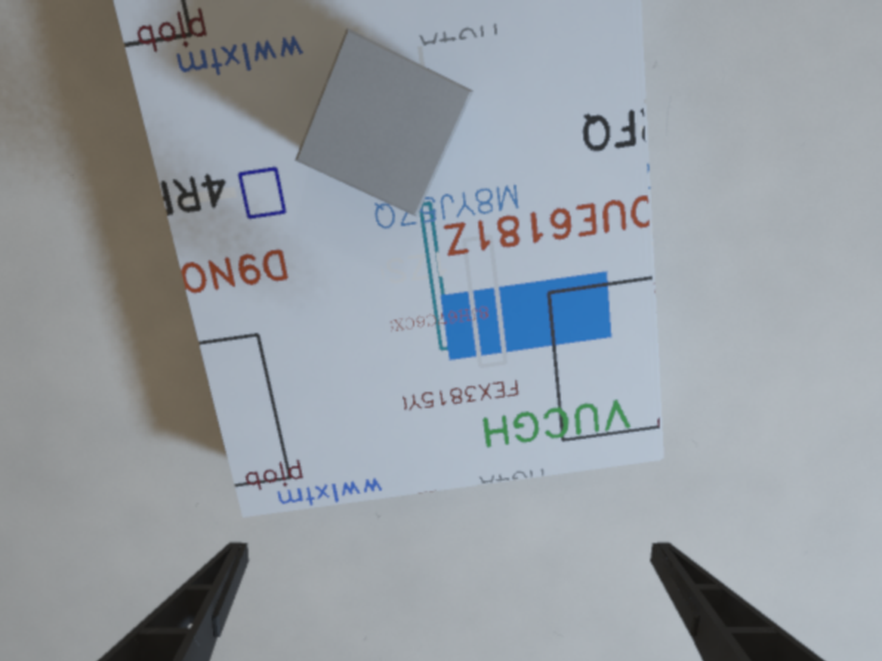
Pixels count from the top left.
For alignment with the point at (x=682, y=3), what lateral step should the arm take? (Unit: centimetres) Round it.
right by 7
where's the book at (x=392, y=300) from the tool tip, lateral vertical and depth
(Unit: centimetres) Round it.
left by 1, then up by 4, then forward by 7
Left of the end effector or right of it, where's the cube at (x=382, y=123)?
left
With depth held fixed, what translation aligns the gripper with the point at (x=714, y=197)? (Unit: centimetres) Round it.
right by 9, then up by 7
